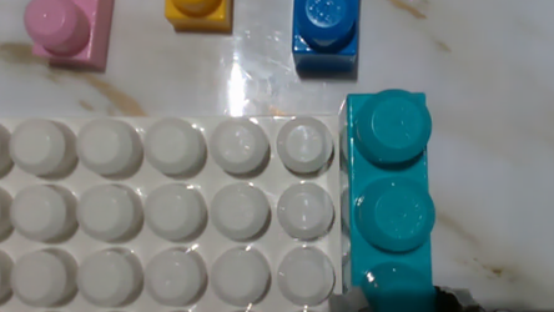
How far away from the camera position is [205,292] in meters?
0.28

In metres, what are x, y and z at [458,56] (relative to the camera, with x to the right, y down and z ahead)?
(0.098, -0.054, 0.305)

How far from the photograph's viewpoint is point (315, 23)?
25.5cm

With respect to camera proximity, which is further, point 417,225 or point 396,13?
point 396,13

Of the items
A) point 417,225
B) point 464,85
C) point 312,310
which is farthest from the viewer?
point 464,85

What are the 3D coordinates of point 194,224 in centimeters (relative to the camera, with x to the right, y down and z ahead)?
(-4.0, 3.3, 27.3)

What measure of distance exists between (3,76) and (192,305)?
16.4cm

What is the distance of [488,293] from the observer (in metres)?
0.29

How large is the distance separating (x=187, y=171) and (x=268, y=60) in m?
0.08

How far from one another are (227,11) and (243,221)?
0.11 m

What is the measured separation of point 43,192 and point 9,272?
4.6cm

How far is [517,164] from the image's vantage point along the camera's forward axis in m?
0.30

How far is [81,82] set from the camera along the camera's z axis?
0.32 meters

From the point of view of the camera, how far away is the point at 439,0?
30.8 centimetres

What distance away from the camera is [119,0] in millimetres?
318

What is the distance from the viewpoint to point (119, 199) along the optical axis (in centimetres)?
27.7

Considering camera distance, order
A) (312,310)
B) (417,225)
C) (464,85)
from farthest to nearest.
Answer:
(464,85) > (312,310) > (417,225)

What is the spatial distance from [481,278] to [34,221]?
0.750 feet

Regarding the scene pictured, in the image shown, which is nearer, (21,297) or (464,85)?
(21,297)

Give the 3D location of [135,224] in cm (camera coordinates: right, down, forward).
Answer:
(-7.0, 3.4, 28.1)

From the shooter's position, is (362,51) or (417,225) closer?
(417,225)

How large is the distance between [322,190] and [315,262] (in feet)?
0.11

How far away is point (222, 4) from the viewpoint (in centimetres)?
29.4
